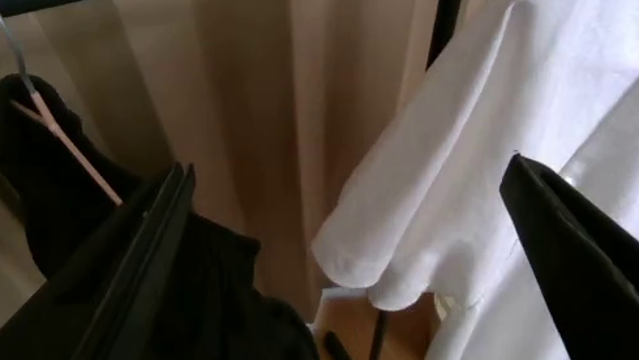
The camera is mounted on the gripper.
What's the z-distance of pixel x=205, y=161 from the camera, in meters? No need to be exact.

From the viewpoint of this photo, pixel x=205, y=161 is 0.70 meters away.

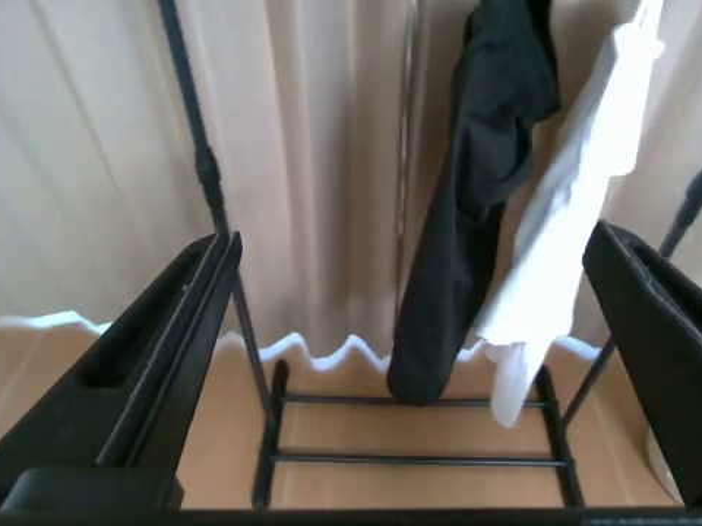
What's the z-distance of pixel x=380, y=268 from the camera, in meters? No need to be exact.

From the viewpoint of this photo, pixel x=380, y=268 is 1.15 meters away.

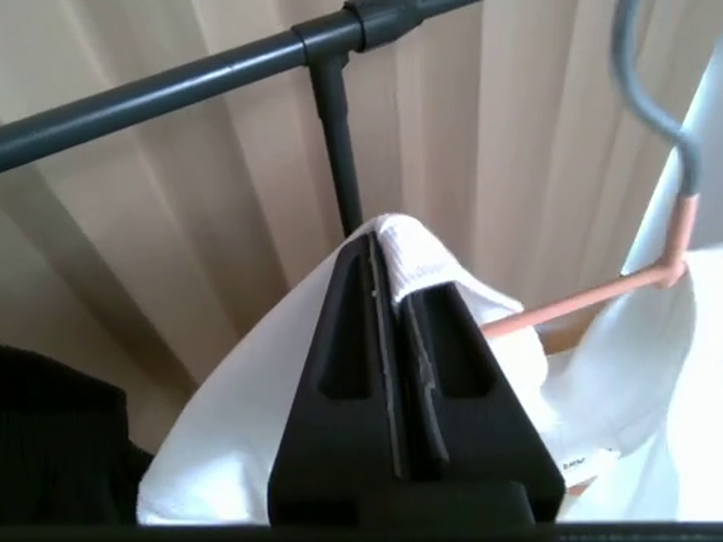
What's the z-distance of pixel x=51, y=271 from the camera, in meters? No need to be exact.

From the viewpoint of this photo, pixel x=51, y=271 is 0.62 meters away.

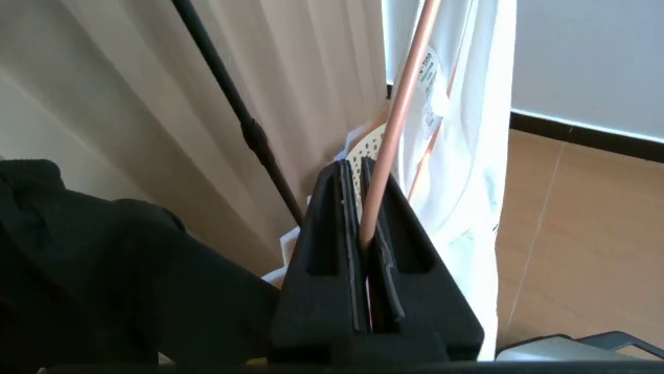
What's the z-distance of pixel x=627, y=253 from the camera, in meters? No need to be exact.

From the viewpoint of this photo, pixel x=627, y=253 is 1.06 meters away.

